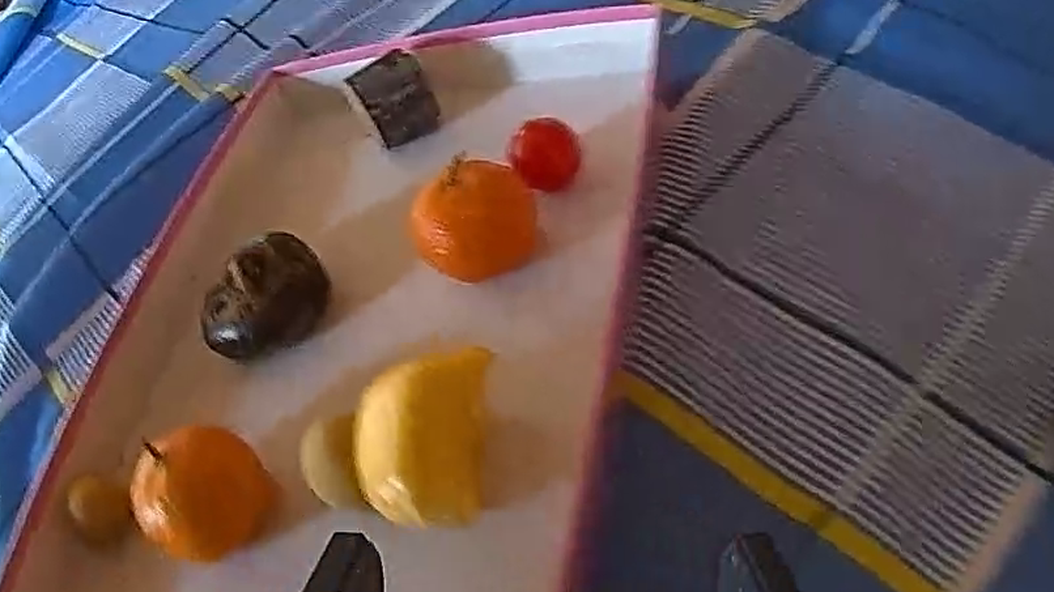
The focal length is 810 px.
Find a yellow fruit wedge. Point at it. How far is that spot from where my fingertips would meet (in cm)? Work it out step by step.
Where the fingertips would meet: pixel (557, 557), depth ≈ 12.9 cm
Yellow fruit wedge: pixel (417, 416), depth ≈ 19.4 cm
Forward = object depth − fingertip depth = 19.4 − 12.9 = 6.5 cm
Right of the fingertips ≈ -3.3 cm
Down from the fingertips ≈ -1.7 cm
Total distance = √(forward² + right² + down²) = √(6.5² + (-3.3)² + (-1.7)²) = 7.5 cm
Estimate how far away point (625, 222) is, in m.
0.22
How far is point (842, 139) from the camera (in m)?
0.26
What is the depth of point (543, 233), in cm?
26.8
